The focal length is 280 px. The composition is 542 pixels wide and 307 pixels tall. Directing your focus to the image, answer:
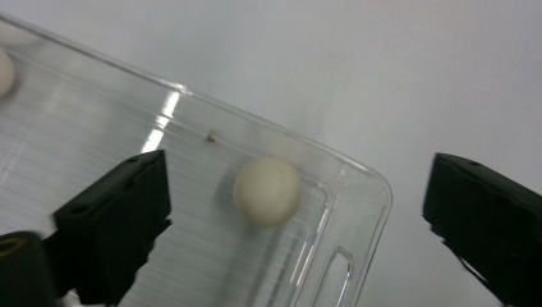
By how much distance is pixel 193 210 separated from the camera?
0.181 metres

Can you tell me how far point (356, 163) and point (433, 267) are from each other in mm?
90

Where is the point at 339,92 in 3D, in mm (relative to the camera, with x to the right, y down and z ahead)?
(49, -43, 198)

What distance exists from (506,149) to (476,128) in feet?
0.090

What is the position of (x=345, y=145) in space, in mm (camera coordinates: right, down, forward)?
(52, -6, 194)

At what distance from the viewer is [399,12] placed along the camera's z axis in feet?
0.683

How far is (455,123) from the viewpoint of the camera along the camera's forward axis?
0.202m

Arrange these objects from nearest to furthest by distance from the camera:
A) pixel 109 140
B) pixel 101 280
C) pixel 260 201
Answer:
pixel 101 280
pixel 260 201
pixel 109 140

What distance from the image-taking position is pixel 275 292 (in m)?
0.179

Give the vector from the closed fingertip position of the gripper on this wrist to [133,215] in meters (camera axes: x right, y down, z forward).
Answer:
(-0.046, 0.009, -0.041)

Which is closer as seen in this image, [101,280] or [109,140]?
[101,280]

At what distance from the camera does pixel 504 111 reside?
206 mm

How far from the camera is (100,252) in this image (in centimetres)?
6.1

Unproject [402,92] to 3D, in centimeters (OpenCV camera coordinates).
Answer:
(9.5, -4.5, 20.1)

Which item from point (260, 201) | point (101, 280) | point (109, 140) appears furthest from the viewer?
point (109, 140)

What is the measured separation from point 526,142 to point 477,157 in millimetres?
41

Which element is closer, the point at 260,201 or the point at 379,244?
the point at 260,201

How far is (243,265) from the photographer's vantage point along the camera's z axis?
179 millimetres

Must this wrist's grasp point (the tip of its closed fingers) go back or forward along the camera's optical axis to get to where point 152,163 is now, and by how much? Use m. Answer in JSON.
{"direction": "back", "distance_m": 0.031}

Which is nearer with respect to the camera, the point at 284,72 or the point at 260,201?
the point at 260,201

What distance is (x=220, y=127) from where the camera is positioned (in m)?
0.188

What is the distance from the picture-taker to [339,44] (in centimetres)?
20.2

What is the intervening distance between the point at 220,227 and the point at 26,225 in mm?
120

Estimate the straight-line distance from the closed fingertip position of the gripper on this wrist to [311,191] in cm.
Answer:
7.9

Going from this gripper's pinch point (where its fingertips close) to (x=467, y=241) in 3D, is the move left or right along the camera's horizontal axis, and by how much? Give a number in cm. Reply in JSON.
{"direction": "right", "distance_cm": 4.4}

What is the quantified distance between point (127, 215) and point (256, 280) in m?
0.130

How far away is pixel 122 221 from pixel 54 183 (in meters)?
0.148
